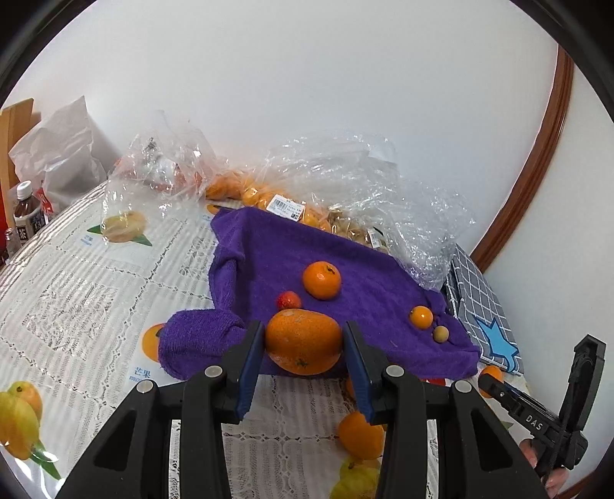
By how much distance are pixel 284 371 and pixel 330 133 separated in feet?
1.40

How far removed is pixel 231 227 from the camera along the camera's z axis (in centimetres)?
26.4

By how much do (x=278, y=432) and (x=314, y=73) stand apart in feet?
1.70

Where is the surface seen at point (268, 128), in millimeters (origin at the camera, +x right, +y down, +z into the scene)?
(-69, -266, 395)

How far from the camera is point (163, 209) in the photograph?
10.38 inches

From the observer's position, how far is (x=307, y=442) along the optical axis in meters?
0.13

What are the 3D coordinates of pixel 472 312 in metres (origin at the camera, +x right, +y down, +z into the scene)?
(0.354, 0.096, 0.396)

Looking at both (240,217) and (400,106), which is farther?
(400,106)

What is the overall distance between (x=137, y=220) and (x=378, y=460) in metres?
0.34

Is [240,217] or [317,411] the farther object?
[240,217]

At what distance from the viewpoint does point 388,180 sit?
16.82 inches

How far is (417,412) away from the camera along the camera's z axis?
0.187 feet

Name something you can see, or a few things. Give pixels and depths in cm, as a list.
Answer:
- purple towel (268, 253): 29.4 cm
- orange (302, 341): 10.8 cm

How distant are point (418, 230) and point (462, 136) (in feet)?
0.99

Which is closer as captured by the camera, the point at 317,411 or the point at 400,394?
the point at 400,394

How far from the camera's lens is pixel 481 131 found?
0.40 meters

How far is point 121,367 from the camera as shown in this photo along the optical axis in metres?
0.11

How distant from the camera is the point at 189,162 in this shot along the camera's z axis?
282mm
